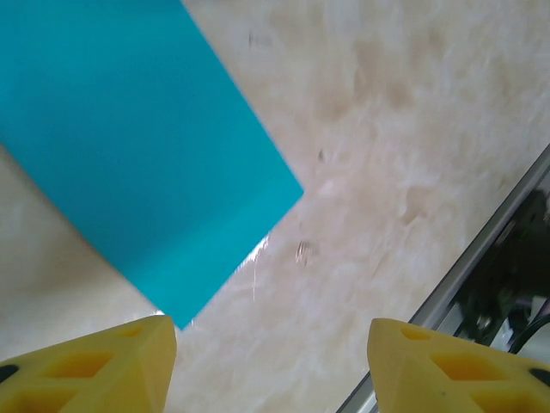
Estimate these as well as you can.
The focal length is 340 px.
- which is deeper point 156,212 or the aluminium frame rail at 469,259
- Between point 156,212 and the aluminium frame rail at 469,259, the greater distance from the camera belongs to the aluminium frame rail at 469,259.
- Of the two, point 544,305 and point 190,118, which is closest to the camera?
- Of point 544,305 and point 190,118, the one in front from the camera's view is point 190,118.
- Give me the depth of point 443,223. Roughly is fine.
- The estimated depth of point 443,223 from the camera is 278mm.
- Tell me the distance between the camera and point 101,367. Roughly is fine.
- Point 101,367 has a depth from the camera of 70mm.
- Is the separation between point 43,148 and the camera under 230mm? Write 1 for yes and 0 for no.
- 1
